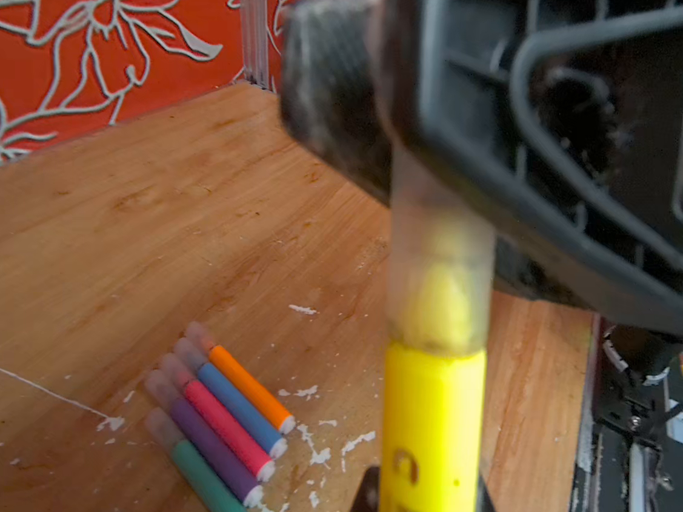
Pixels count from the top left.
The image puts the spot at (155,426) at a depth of 0.339 meters.
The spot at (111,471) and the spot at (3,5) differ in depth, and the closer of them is the spot at (111,471).
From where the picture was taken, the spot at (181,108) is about 0.720 meters away.
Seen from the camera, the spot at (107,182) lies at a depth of 0.560 meters.
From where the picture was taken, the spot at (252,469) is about 0.315 meters away.
